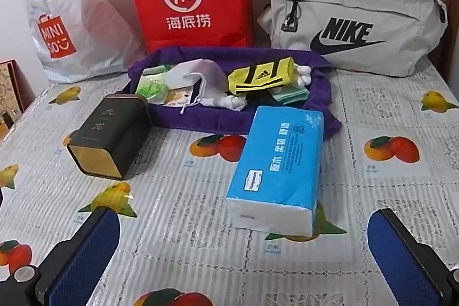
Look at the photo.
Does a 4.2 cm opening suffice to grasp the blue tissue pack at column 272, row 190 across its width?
No.

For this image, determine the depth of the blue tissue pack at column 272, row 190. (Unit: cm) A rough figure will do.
30 cm.

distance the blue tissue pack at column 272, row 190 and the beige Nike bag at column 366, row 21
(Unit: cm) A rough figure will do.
39 cm.

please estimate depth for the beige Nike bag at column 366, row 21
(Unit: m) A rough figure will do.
0.51 m.

